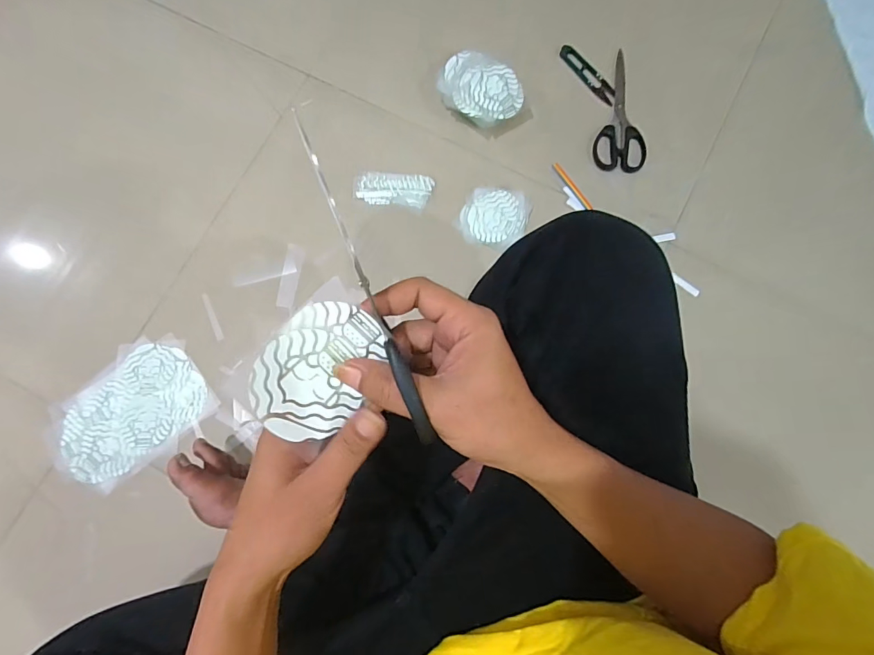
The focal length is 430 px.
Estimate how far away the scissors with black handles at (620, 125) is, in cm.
65.2
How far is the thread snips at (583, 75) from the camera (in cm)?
66.2
